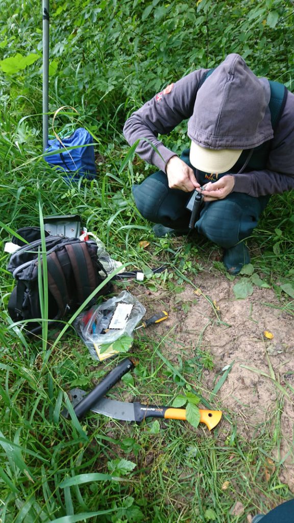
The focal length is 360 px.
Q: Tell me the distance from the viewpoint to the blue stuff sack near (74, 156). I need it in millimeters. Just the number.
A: 1680
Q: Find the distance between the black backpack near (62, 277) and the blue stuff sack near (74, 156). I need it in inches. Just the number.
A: 29
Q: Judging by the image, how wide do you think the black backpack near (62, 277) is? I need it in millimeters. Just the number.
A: 328
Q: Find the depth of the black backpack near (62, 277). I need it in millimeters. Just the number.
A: 1196
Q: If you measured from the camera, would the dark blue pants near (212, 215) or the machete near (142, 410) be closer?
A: machete
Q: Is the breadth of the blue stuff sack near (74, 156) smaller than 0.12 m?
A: No
